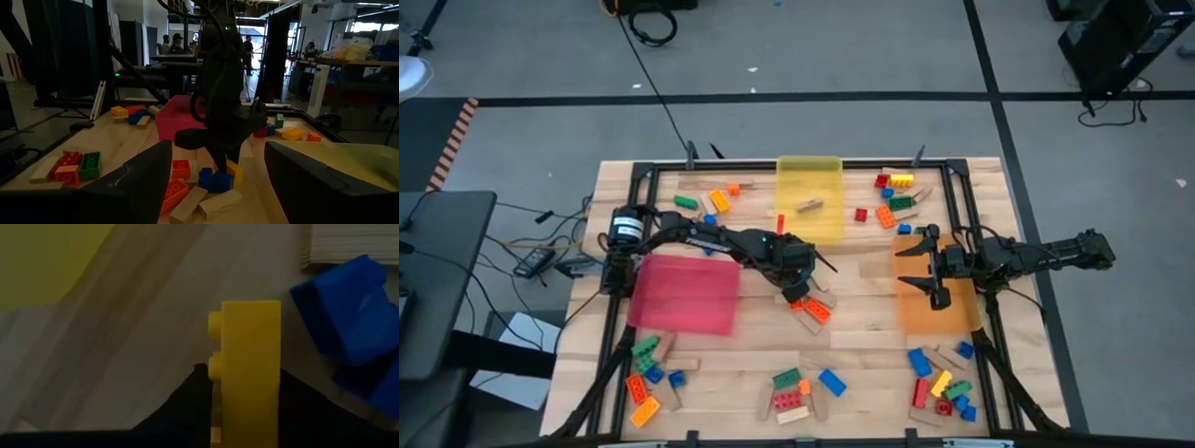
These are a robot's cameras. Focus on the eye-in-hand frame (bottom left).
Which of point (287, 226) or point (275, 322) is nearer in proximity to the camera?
point (275, 322)

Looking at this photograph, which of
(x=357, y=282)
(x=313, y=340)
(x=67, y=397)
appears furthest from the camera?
(x=67, y=397)

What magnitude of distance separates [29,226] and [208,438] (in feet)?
0.399

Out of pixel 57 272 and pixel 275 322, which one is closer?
pixel 275 322

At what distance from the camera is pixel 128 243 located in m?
0.120

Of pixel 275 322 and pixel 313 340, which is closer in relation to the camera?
pixel 275 322

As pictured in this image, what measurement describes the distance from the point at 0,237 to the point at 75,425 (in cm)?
9.3

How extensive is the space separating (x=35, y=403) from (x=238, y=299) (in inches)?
4.19

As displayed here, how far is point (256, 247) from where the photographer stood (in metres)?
0.114

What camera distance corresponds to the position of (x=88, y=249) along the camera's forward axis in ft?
0.399

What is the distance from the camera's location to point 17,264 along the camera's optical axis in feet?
0.412

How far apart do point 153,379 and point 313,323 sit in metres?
0.073

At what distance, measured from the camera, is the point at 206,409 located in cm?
7.2

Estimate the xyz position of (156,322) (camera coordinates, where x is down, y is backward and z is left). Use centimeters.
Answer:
(-0.6, -12.1, 1.9)

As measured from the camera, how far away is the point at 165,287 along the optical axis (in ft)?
0.393

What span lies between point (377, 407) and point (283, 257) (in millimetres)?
69

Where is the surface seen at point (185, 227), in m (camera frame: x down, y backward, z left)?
(-0.048, -0.117, 0.006)

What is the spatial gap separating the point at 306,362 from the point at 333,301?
0.132 feet

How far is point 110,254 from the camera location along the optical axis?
0.121 m

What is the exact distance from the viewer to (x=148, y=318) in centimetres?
12.1

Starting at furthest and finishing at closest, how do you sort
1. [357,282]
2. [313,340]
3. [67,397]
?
[67,397]
[313,340]
[357,282]

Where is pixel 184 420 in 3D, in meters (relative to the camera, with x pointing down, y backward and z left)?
(0.020, -0.063, 0.003)

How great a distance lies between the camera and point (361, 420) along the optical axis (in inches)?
2.42
